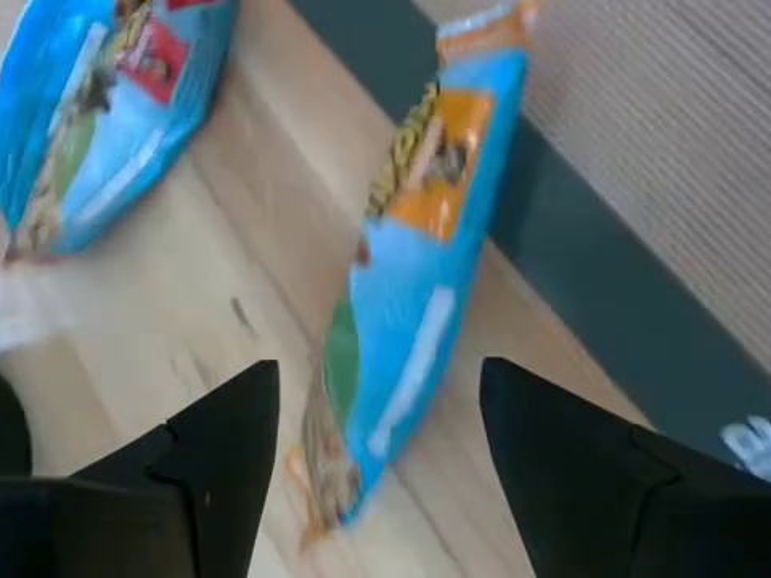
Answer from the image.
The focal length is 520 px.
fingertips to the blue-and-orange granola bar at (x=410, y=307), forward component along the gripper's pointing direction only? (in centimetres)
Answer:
1.1
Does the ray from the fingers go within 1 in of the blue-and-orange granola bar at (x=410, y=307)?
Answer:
Yes.
